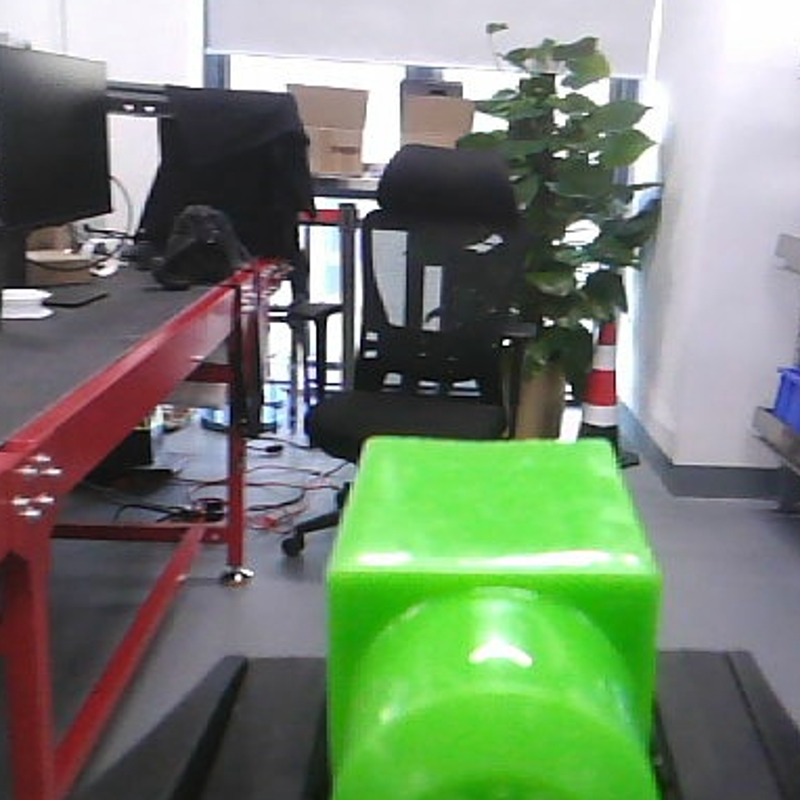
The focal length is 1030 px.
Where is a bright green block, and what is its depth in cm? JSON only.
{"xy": [493, 600], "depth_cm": 9.0}
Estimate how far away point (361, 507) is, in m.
0.102
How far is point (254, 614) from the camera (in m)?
2.365
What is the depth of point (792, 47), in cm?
289.4
